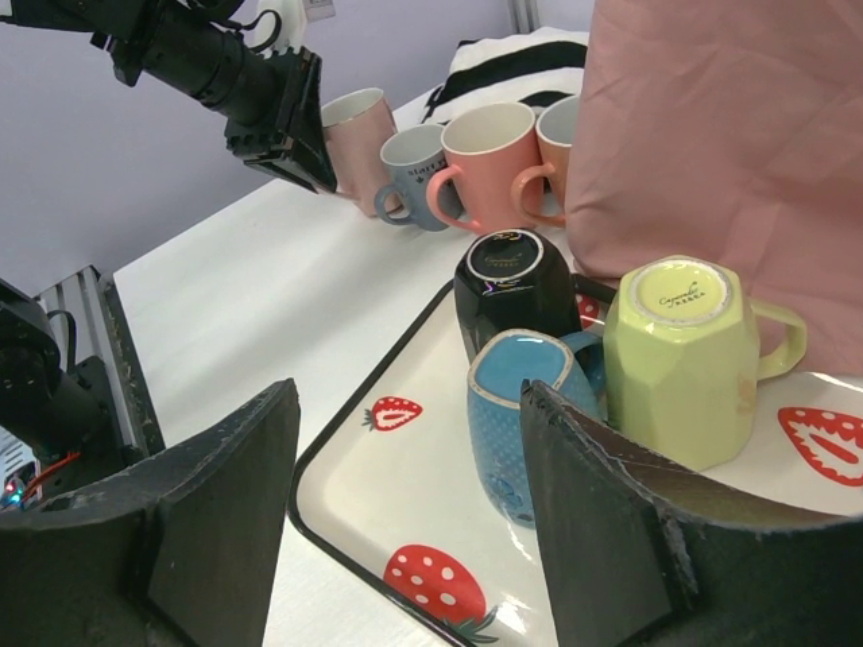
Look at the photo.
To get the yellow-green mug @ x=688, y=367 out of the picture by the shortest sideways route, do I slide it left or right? right
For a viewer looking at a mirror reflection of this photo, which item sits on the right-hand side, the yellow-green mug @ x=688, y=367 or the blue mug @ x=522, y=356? the blue mug
